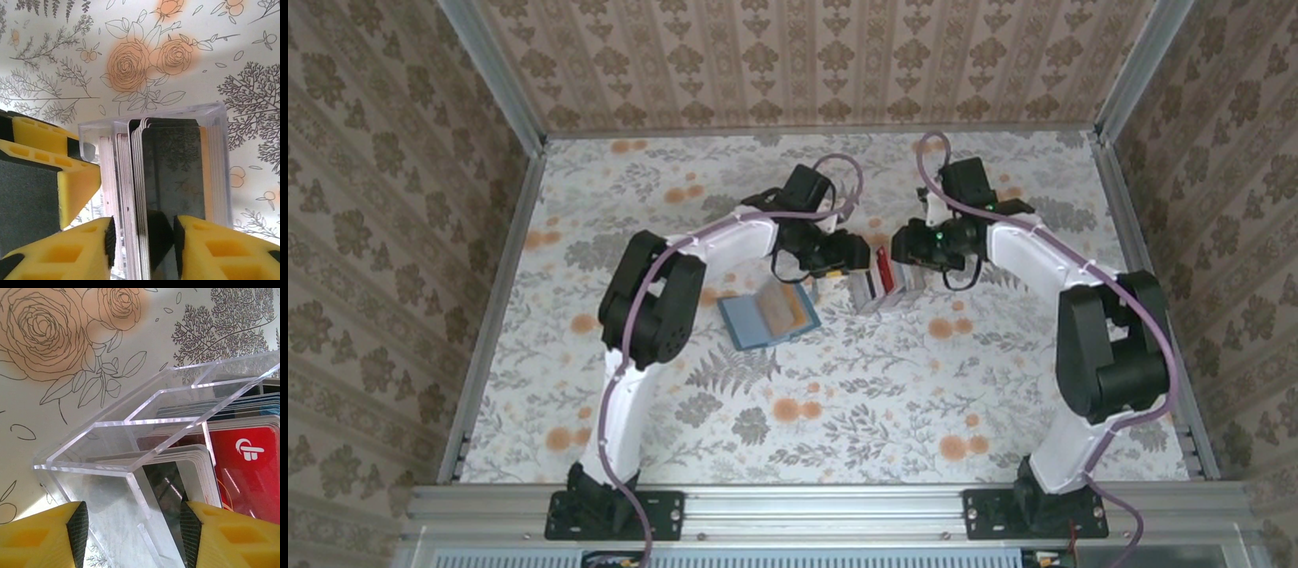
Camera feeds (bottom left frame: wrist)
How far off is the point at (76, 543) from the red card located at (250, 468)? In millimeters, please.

approximately 73 millimeters

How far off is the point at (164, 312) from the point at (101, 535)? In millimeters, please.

approximately 129 millimeters

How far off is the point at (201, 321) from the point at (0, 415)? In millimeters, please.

approximately 136 millimeters

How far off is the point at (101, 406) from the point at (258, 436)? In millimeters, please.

approximately 70 millimeters

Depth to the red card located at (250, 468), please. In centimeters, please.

approximately 9.4 centimeters

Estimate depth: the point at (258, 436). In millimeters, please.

approximately 87 millimeters

